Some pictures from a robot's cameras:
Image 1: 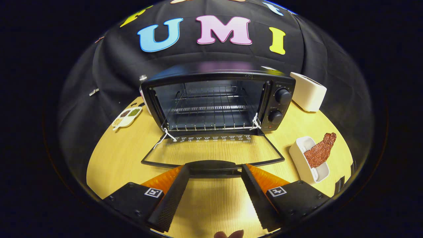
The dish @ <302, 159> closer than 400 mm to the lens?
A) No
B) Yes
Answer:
B
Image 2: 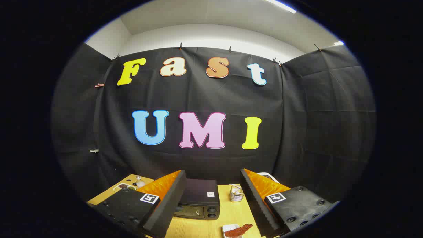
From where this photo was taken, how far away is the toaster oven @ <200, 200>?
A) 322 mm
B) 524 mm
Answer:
A
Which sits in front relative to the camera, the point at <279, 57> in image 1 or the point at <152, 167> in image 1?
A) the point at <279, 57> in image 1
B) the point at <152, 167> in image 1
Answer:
B
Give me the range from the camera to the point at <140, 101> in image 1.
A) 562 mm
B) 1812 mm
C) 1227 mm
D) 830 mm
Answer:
A
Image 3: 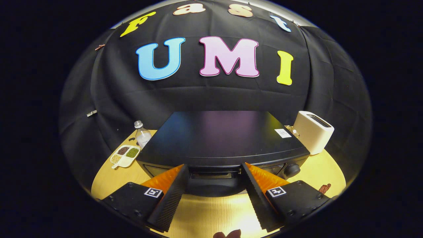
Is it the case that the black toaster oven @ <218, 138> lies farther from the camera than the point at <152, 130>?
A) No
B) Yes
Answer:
A
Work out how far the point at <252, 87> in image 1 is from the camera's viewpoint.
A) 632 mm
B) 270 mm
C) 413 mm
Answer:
B
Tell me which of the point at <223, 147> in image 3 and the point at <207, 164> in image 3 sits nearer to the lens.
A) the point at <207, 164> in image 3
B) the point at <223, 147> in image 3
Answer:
A
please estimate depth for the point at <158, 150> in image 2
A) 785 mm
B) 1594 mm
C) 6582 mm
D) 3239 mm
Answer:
A
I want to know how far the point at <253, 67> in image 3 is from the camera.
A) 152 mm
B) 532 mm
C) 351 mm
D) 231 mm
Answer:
B
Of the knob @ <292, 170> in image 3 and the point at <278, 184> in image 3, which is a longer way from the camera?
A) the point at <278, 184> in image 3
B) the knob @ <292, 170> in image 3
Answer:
B
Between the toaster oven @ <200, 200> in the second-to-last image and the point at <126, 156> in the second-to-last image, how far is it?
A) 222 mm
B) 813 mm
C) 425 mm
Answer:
B
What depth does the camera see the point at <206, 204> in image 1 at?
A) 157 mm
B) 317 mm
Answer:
A
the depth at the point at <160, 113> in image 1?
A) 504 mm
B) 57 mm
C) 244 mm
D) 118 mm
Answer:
C
